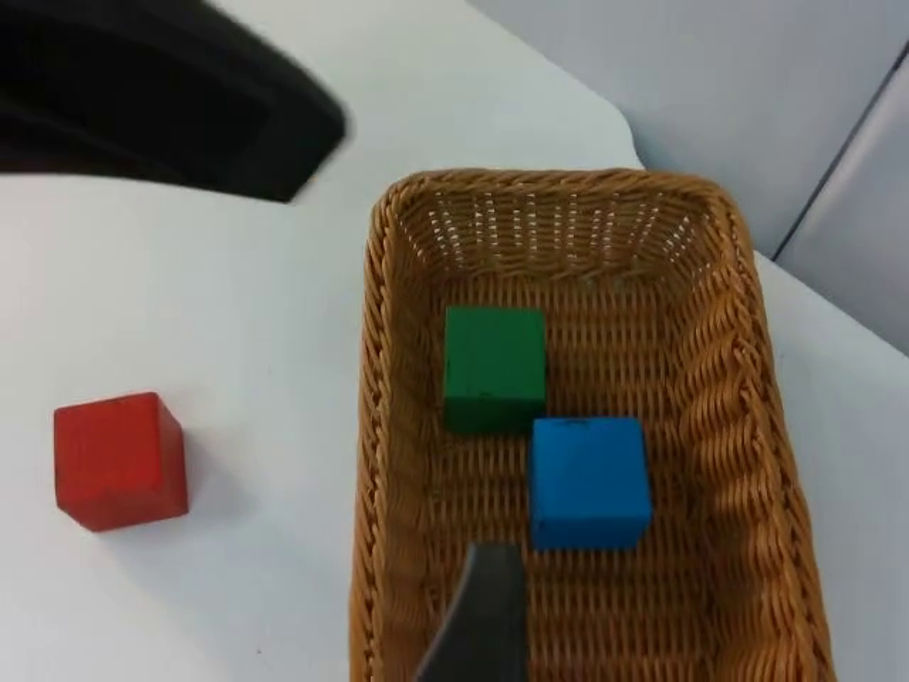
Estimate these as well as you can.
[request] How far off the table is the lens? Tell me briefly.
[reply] The camera is at 43.6 cm.
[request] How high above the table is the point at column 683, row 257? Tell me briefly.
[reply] Its height is 3.4 cm.
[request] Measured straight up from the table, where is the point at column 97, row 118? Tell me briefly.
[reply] Its height is 33.4 cm.
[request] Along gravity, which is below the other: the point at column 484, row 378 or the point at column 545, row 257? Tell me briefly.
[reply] It's the point at column 545, row 257.
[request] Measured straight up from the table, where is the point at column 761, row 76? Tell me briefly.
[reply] It's 8.3 cm up.
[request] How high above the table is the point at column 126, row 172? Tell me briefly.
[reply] Its height is 32.2 cm.
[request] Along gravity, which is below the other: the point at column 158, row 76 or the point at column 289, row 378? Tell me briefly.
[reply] The point at column 289, row 378 is lower.
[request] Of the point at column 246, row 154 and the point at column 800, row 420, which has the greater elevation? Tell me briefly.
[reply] The point at column 246, row 154 is higher.
